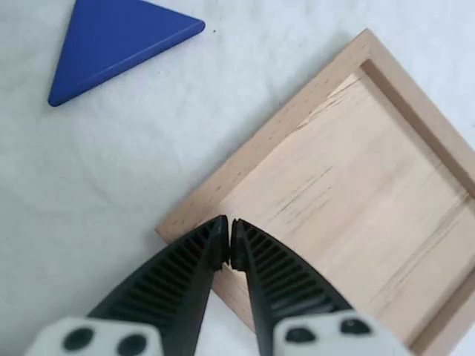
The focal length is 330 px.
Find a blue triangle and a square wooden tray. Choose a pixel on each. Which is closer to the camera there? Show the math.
Blue triangle: pixel (113, 35), depth: about 12.6 cm
Square wooden tray: pixel (357, 176), depth: about 14.7 cm
Compare the depths: 12.6 < 14.7
Closer to the camera: blue triangle
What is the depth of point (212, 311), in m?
0.131
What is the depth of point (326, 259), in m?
0.143
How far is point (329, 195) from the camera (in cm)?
14.4
